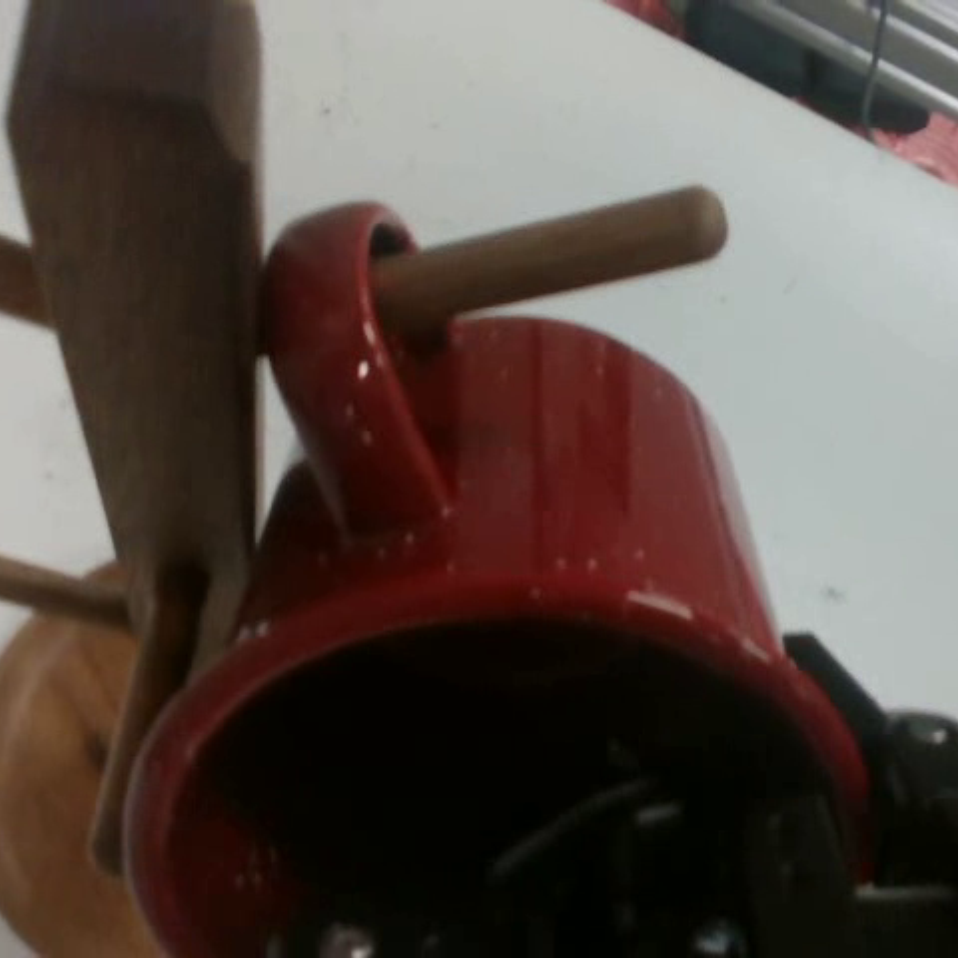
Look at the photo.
- How far is the peg at pixel x=553, y=250 located from the upright post at pixel x=138, y=258? Tell me briefly.
- Best guess: 4.9 centimeters.
- Length of the peg (longest side)? Tell me briefly.
- I'd put the peg at 4.6 centimeters.
- In this picture, how far from the camera is the peg? Tell me briefly.
- Around 15.1 centimeters.
